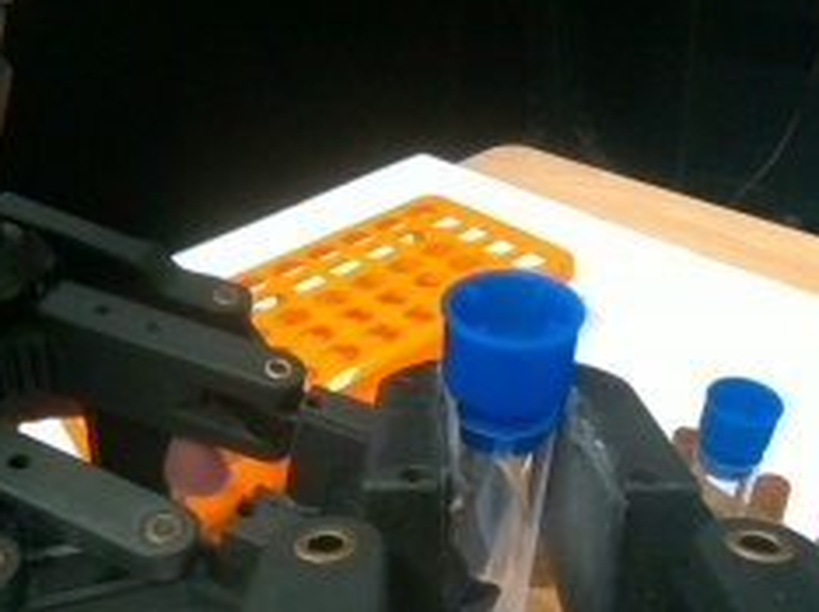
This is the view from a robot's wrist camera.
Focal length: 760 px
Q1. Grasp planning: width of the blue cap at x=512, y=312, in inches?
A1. 0.5

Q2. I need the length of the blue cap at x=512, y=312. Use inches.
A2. 0.8

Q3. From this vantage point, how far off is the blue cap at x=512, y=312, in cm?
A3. 7.9

